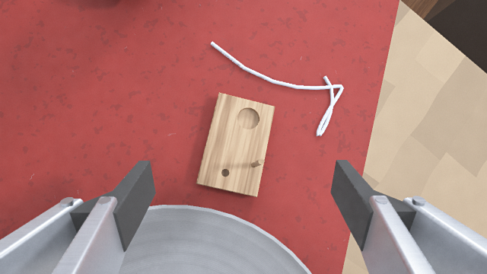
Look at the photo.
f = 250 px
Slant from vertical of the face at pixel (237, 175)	90°
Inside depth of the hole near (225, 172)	0.5 cm
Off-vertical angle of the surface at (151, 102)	90°
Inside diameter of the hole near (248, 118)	2.0 cm
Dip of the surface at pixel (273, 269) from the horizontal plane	29°
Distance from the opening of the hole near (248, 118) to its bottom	0.4 cm
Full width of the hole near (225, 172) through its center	0.7 cm
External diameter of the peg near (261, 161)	0.4 cm
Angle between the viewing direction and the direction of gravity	13°
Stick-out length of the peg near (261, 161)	3.5 cm
